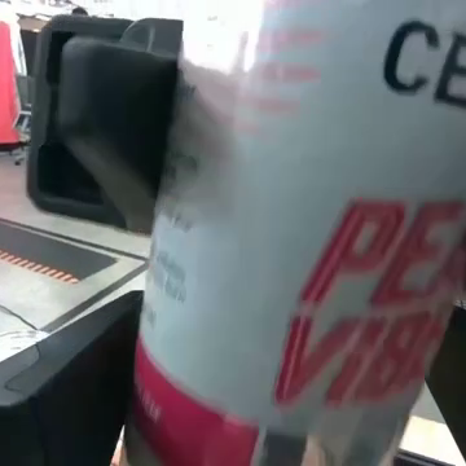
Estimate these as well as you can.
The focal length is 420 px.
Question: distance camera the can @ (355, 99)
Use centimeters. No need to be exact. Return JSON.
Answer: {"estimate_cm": 5}

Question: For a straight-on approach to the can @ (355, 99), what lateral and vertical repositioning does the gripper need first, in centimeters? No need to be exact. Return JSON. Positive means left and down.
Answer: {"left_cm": 0, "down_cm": -5}

